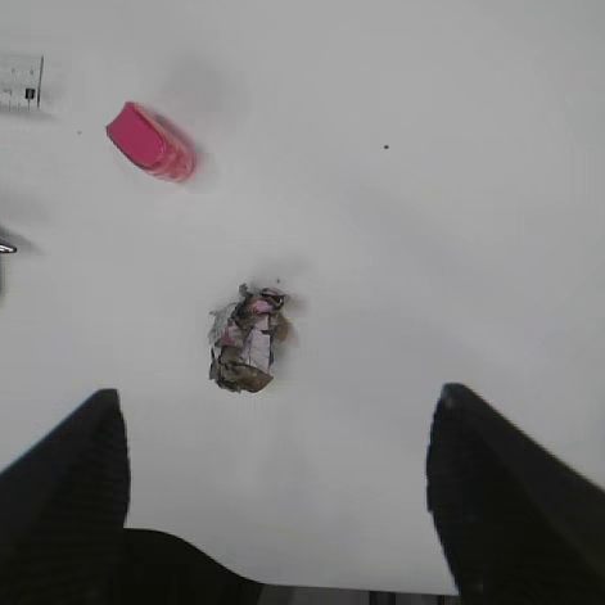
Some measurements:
Nudging the sharpener so it sits nearer the image's vertical centre line means moving it which way, left or right?
Right.
When shrinking the frame from the right edge only, which survives the crop longest, the sharpener or the paper ball?
The sharpener.
